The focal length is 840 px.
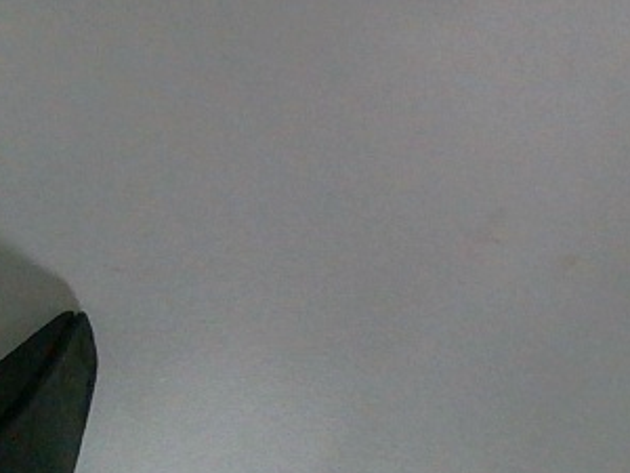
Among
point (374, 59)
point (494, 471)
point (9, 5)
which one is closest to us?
point (9, 5)

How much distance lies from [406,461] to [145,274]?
0.176 feet

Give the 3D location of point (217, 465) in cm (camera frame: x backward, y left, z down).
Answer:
(-11.6, 1.3, 3.0)

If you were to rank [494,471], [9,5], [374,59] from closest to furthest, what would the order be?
[9,5], [374,59], [494,471]

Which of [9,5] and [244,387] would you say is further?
[244,387]

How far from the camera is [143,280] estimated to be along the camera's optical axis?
0.339 ft

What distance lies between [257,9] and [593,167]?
64 millimetres

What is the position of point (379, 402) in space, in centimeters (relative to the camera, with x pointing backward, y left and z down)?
(-12.6, -0.9, 2.4)

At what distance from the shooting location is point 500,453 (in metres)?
0.14

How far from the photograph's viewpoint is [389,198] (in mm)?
116

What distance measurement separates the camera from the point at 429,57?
11.3 cm

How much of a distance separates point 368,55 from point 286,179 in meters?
0.02

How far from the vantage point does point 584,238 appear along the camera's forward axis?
0.448 ft

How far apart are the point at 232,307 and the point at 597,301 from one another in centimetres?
6.6

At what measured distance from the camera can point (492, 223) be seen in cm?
12.7

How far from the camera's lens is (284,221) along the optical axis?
0.360 feet

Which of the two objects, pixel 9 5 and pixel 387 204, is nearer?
pixel 9 5

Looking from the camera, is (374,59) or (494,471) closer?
(374,59)

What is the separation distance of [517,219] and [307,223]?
37 millimetres

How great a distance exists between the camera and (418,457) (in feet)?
0.44

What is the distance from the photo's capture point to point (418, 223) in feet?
0.39

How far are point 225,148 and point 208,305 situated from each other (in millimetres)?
20

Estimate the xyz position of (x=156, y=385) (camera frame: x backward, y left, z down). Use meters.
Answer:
(-0.108, 0.020, 0.018)
